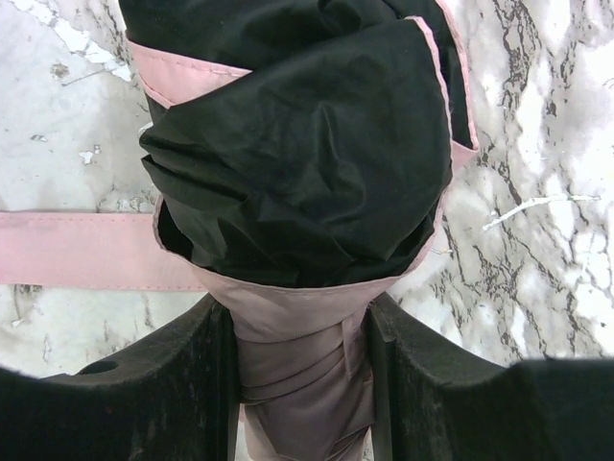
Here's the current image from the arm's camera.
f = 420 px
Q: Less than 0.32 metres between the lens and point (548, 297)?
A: Yes
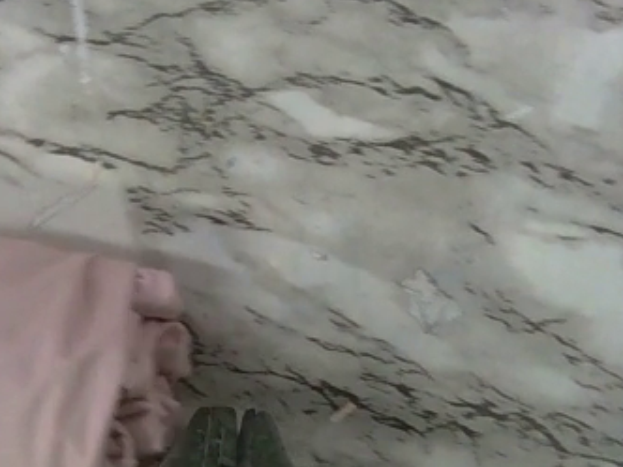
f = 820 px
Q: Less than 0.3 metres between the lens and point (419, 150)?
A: Yes
